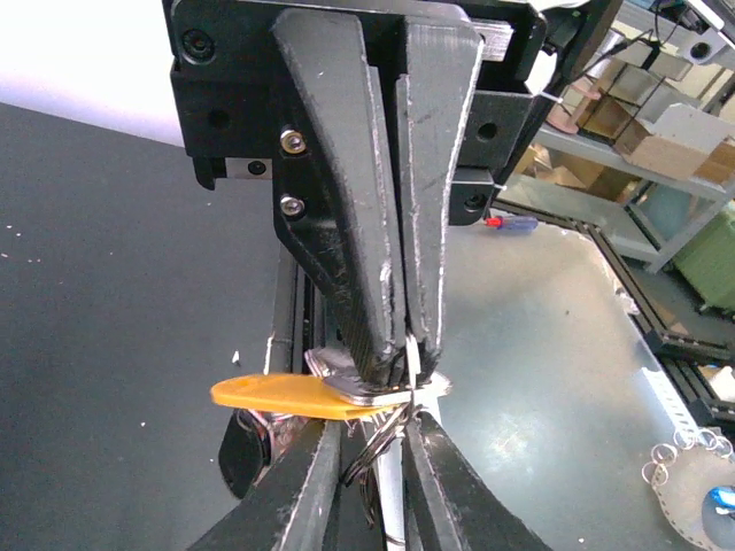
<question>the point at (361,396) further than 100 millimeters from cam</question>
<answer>no</answer>
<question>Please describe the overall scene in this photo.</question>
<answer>A black two-fingered gripper points downward in the center, holding a small bunch of items that includes metal rings and a flat orange piece. Beneath it are a dark surface on the left and a grey, lightly reflective surface on the right. Shelving with cardboard boxes and a green container appear in the background at the right.</answer>
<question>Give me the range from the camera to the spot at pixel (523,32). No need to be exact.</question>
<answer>127 millimeters</answer>
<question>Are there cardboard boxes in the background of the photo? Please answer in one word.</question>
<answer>Yes</answer>
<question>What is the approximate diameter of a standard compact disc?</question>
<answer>A standard compact disc is approximately 12 centimeters in diameter.</answer>
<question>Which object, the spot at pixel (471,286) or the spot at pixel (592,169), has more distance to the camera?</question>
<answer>the spot at pixel (592,169)</answer>
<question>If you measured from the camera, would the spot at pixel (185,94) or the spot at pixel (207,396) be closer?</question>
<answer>the spot at pixel (185,94)</answer>
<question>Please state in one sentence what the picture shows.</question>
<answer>The picture shows a black robotic gripper grasping a cluster of small metal and orange items above a work surface.</answer>
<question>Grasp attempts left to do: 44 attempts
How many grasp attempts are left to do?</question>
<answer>There are 44 grasp attempts left to do.</answer>
